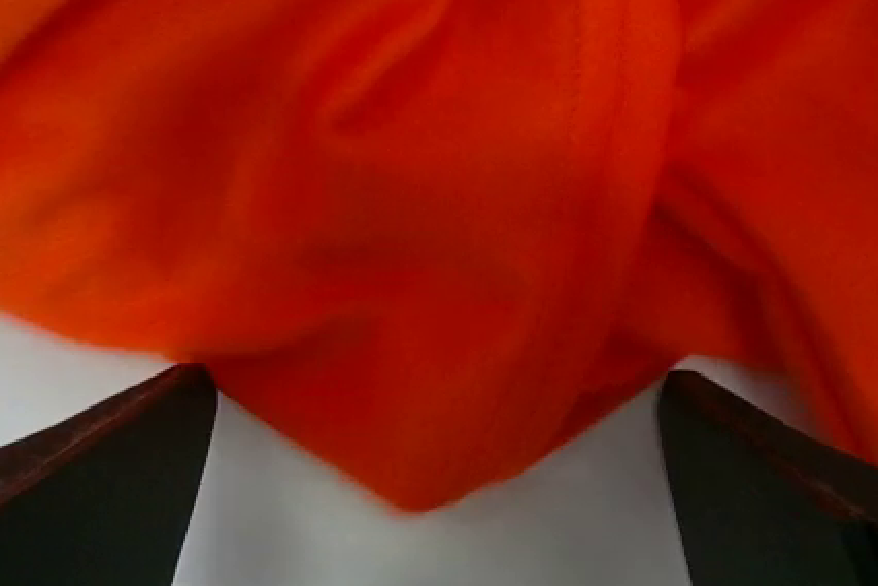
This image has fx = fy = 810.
lateral gap to the t-shirt at (491, 93): 1.0 cm to the right
